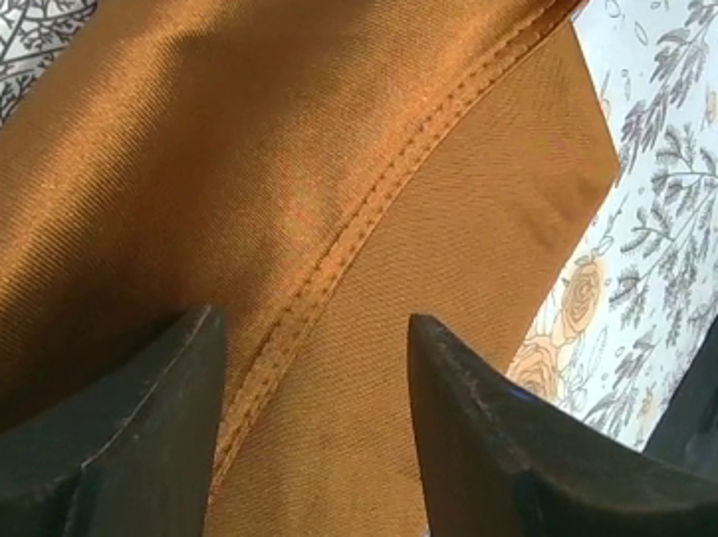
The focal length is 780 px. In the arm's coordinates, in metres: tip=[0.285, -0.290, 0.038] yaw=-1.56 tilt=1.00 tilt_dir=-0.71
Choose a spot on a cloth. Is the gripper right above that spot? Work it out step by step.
Cloth: at (320, 123)
Spot straight below the gripper: (273, 316)
Offset right in the image ~ 0.010 m
Offset up in the image ~ 0.038 m
Image right, in the arm's axes = (cos(yaw), sin(yaw)) = (cos(-1.56), sin(-1.56)) = (0.011, -1.000)
Image up, in the arm's axes = (-sin(yaw), cos(yaw)) = (1.000, 0.011)
Move = offset right * image right + offset up * image up = 0.010 * (0.011, -1.000) + 0.038 * (1.000, 0.011) = (0.038, -0.010) m
New position = tip + move = (0.285, -0.290) + (0.038, -0.010) = (0.323, -0.300) m
Distance to move = sqrt(0.038**2 + (-0.010)**2) = 0.039 m
Lined up (within 0.02 m)? 0.039 >= 0.02, so no
